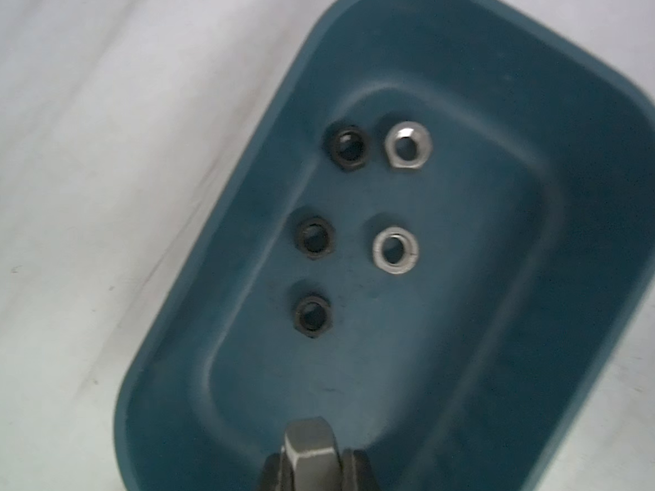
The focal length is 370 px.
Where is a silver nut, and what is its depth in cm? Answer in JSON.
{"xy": [311, 483], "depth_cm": 7.7}
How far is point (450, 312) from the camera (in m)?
0.209
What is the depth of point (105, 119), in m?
0.218
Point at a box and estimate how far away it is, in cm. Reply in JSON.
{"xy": [624, 180], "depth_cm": 16.3}
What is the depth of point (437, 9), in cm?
15.6
